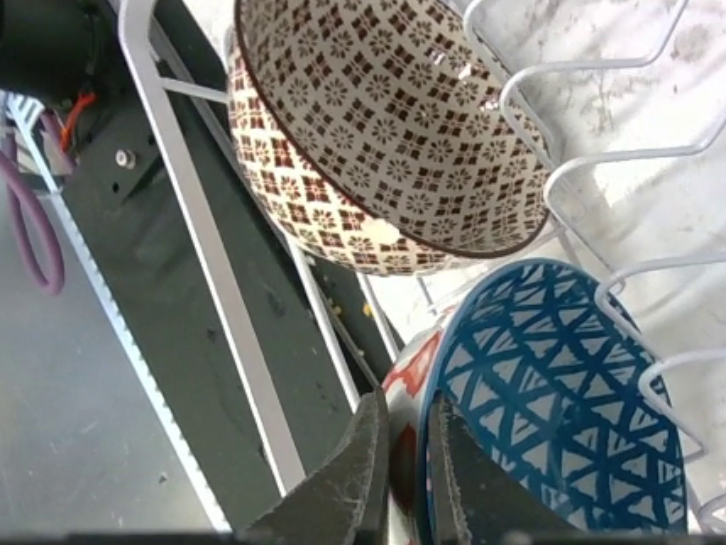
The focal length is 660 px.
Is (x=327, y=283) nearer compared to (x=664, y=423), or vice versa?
(x=664, y=423)

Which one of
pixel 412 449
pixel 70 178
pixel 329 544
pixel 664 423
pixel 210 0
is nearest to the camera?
pixel 329 544

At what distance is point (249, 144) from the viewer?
188mm

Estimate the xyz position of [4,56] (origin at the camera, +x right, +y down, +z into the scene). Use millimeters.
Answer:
(-188, -113, 374)

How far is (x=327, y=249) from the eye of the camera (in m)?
0.197

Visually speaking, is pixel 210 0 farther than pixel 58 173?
No

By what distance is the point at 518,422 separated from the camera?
7.76 inches

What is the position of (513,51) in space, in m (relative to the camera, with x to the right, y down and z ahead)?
(0.063, -0.092, 0.277)

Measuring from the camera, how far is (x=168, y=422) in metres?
0.389

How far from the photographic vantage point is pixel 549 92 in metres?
0.268

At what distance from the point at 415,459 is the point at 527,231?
0.105 meters

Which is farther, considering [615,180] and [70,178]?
[70,178]

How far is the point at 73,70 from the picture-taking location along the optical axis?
0.404 meters

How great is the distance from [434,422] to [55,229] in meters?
0.396

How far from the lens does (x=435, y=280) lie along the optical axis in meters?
0.295

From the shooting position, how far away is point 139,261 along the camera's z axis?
405mm

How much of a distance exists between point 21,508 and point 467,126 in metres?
0.424

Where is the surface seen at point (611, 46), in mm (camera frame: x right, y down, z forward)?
(97, -87, 254)

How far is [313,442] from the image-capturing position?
12.97 inches

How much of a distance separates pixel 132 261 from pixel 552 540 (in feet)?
1.323

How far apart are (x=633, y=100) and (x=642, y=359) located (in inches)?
4.16

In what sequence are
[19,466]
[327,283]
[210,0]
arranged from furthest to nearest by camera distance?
[19,466]
[210,0]
[327,283]

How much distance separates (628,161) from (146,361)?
0.291 m
